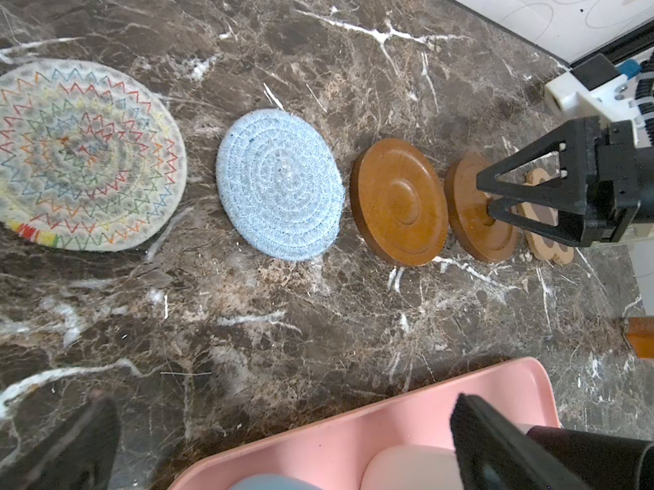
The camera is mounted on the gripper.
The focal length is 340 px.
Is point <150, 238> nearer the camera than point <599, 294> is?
Yes.
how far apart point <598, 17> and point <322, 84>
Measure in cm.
About 57.9cm.
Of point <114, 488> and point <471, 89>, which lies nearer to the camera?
Point <114, 488>.
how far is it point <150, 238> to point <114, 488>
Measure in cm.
About 11.9cm.
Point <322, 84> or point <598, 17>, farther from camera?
Point <598, 17>.
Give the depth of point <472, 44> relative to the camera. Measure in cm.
About 45.8cm.
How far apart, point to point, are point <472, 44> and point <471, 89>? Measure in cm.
About 7.2cm.
